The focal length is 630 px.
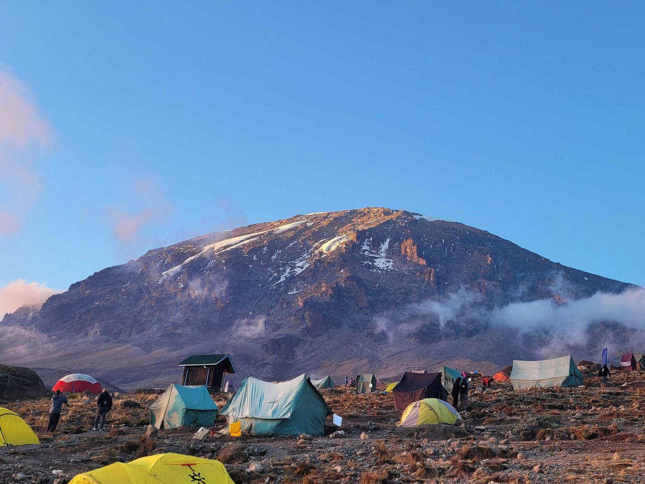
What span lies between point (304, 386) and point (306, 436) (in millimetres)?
2479

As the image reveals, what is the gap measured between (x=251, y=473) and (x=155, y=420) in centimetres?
1362

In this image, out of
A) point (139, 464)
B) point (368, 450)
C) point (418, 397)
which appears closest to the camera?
point (139, 464)

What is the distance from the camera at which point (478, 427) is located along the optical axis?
2268 cm

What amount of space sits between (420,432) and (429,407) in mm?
3308

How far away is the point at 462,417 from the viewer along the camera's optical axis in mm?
27384

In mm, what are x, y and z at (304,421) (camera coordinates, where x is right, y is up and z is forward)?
(-608, -6371, 22241)

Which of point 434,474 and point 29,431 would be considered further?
point 29,431

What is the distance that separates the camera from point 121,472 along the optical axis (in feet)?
32.2

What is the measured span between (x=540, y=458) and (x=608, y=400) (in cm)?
1827

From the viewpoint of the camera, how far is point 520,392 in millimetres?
39275

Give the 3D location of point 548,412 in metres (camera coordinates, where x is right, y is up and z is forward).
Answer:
(10.04, -7.59, 27.08)

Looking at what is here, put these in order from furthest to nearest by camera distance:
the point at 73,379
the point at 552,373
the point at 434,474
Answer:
the point at 73,379
the point at 552,373
the point at 434,474

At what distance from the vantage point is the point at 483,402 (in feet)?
112

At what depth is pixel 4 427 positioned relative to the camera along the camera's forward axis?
2026 centimetres

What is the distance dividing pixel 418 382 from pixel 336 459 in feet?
57.5

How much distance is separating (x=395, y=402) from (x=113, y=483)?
25.0 meters

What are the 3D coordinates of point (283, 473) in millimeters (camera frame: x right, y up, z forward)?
(-870, -5242, 14221)

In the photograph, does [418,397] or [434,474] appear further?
[418,397]

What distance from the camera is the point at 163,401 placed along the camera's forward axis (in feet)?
88.3

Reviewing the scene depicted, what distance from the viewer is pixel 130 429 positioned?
85.7ft

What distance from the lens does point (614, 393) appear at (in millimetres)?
34212

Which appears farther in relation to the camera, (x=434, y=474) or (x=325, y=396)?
(x=325, y=396)
